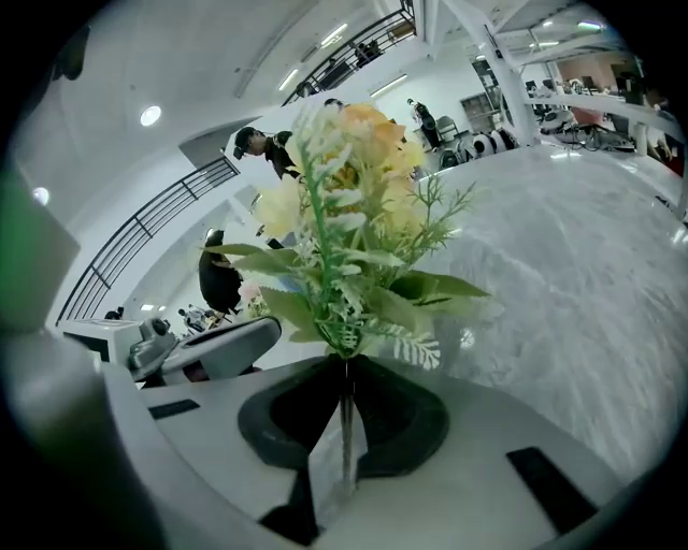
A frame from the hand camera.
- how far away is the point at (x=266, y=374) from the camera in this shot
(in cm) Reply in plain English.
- The depth is 6.9 centimeters.
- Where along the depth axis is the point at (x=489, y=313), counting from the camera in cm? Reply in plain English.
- 12.0 centimeters, roughly.
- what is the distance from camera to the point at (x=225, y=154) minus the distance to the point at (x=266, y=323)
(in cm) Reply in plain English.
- About 320.9 centimeters further away.
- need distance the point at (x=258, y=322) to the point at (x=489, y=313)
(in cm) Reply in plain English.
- I'd say 21.1 centimeters.
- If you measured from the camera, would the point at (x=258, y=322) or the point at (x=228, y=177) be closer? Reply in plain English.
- Pretty sure it's the point at (x=258, y=322).
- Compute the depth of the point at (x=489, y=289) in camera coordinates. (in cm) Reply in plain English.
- The point at (x=489, y=289) sits about 13.3 centimeters away.
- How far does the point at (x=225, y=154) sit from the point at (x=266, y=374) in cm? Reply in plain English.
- It's about 599.1 centimeters.
